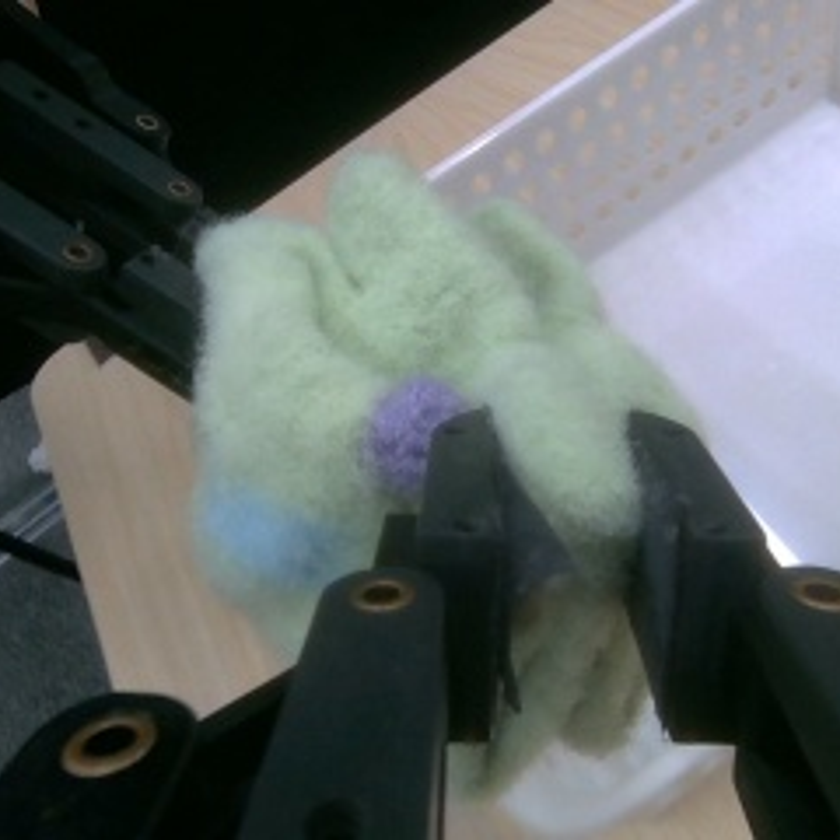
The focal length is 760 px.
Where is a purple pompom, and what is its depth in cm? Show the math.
Location: (421, 404)
Opposite edges: (379, 486), (435, 381)
Span in pixels = sqrt((435 - 379)^2 + (486 - 381)^2) = 119 px
Physical span: about 1.5 cm
Depth = focal length * physical span / span in pixels = 760 * 1.5 / 119 = 9.6 cm
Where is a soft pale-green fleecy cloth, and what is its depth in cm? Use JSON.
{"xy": [442, 295], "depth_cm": 9.9}
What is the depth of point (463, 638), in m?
0.072
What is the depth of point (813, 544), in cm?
24.5
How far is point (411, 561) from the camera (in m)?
0.077
